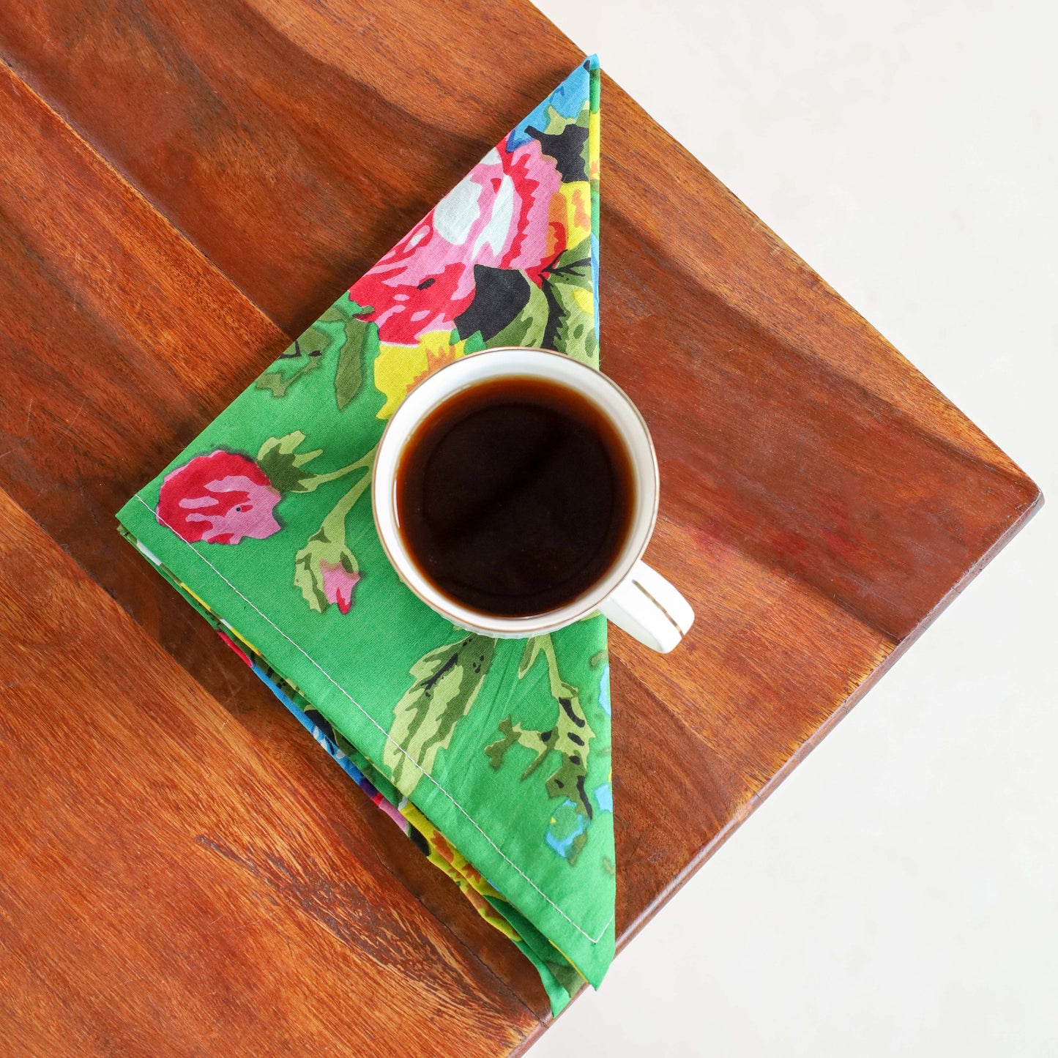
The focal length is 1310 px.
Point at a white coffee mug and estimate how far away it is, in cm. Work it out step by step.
Position in the image: (619, 581)
Endpoints: (419, 384), (679, 638)
Size in pixels = sqrt((679 - 419)^2 + (638 - 384)^2) = 363 px
Actual size ≈ 10.6 cm
Depth = focal length * actual size / size in pixels = 1310 * 10.6 / 363 = 38.3 cm
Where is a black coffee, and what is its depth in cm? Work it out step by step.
Position in the image: (514, 496)
Endpoints: (427, 579), (601, 414)
Size in pixels = sqrt((601 - 427)^2 + (579 - 414)^2) = 240 px
Actual size ≈ 7.3 cm
Depth = focal length * actual size / size in pixels = 1310 * 7.3 / 240 = 39.8 cm
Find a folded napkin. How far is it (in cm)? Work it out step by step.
Position in the image: (340, 589)
Endpoints: (399, 249), (554, 1004)
Size in pixels = sqrt((554 - 399)^2 + (1004 - 249)^2) = 771 px
Actual size ≈ 24.8 cm
Depth = focal length * actual size / size in pixels = 1310 * 24.8 / 771 = 42.1 cm
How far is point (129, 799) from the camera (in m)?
0.437
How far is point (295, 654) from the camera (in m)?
0.421
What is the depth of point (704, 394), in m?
0.450
